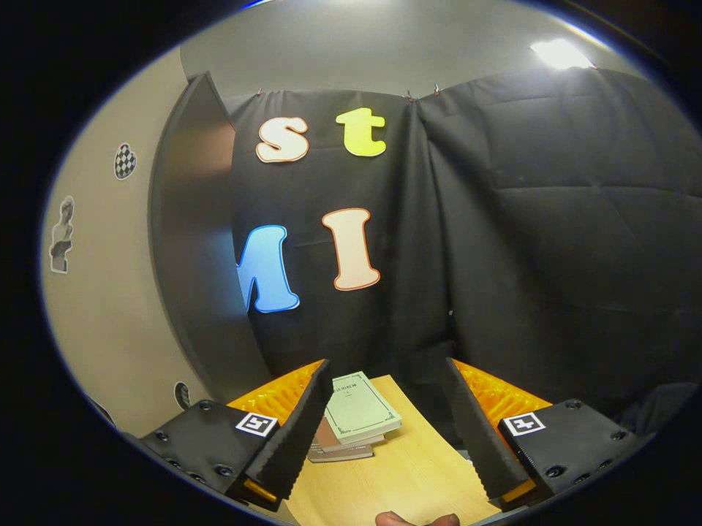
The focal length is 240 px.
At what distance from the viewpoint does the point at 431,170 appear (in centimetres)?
81.7

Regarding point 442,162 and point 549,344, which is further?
point 442,162

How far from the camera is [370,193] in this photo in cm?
81.0

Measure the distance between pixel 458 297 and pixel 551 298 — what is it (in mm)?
350

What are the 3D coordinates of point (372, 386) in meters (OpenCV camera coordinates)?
(0.048, 0.397, 0.575)

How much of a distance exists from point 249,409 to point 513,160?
844 millimetres

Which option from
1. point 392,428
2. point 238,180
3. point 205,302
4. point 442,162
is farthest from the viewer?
point 442,162

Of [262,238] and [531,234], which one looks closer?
[531,234]

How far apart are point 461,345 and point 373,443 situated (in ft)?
1.822

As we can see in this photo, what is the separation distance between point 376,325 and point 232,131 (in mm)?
845

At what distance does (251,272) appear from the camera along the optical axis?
69.4 cm

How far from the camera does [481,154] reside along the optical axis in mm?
630

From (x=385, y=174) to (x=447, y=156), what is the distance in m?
0.262

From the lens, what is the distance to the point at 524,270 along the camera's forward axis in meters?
0.575

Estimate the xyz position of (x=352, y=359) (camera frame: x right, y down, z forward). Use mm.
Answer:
(-4, 409, 807)

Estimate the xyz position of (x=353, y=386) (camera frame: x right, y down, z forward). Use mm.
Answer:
(-6, 401, 586)

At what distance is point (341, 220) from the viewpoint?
782 mm

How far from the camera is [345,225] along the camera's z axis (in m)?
0.787

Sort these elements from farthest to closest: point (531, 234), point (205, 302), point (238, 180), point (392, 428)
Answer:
point (238, 180), point (531, 234), point (392, 428), point (205, 302)

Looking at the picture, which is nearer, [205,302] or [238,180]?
[205,302]

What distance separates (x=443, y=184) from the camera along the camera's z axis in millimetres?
787

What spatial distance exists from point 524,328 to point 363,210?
2.358ft

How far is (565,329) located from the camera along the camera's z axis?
0.456m
